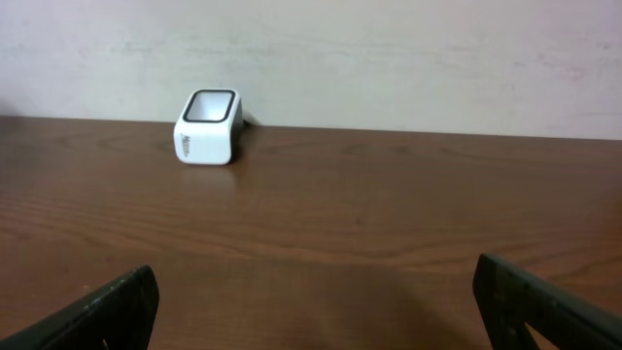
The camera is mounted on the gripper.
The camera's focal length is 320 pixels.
the white box-shaped barcode scanner distance from fingertips (millimetres):
410
